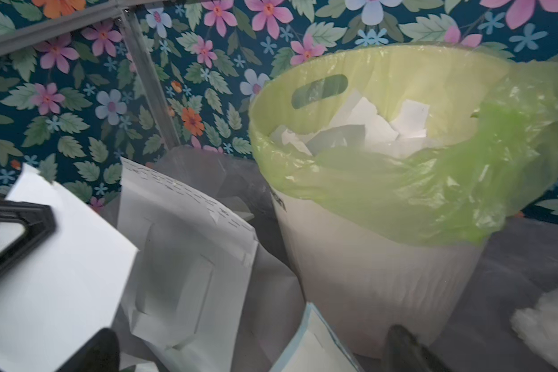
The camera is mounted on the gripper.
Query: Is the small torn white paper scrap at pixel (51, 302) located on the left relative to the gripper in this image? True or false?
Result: True
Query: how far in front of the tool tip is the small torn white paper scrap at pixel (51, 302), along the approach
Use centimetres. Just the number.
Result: 5.7
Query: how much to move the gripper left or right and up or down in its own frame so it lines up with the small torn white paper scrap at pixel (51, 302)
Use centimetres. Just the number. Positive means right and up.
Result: [-11.0, -5.0]
